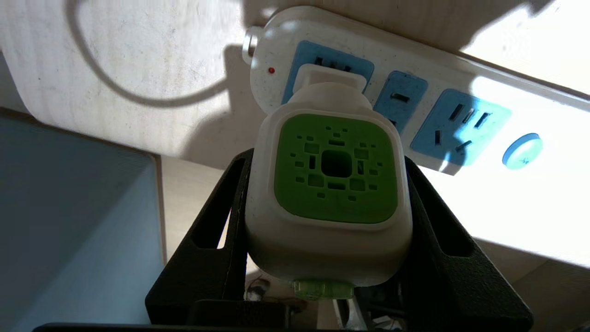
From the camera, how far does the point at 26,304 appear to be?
0.753 metres

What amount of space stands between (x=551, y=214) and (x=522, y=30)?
14.0 centimetres

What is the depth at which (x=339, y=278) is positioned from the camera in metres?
0.097

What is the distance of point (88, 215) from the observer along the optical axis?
973 millimetres

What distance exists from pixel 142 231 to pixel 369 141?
1397 millimetres

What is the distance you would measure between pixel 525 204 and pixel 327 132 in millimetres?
183

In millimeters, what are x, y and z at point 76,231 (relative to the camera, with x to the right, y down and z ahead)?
(-675, 190, 923)

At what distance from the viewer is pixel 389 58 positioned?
0.150 m

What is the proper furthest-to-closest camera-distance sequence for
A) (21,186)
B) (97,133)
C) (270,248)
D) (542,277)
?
1. (542,277)
2. (21,186)
3. (97,133)
4. (270,248)

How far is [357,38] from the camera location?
0.145 meters

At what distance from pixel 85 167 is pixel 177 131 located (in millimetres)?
1146

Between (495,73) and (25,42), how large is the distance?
0.833 ft

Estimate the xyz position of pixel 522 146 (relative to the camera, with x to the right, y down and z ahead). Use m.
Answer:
(0.134, -0.014, 0.179)

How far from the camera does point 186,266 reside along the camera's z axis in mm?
87

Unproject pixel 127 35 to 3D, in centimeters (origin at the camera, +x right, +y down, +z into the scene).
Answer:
(-9.0, -7.2, 16.1)

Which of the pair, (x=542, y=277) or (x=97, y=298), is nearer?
(x=97, y=298)

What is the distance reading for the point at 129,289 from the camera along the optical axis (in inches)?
51.67

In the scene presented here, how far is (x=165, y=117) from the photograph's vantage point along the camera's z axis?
0.191 meters

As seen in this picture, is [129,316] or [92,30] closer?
[92,30]

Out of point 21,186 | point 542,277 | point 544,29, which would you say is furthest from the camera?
point 542,277

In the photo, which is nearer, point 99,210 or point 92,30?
point 92,30

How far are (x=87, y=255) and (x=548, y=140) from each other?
1119 millimetres

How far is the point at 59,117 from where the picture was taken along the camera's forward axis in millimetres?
199
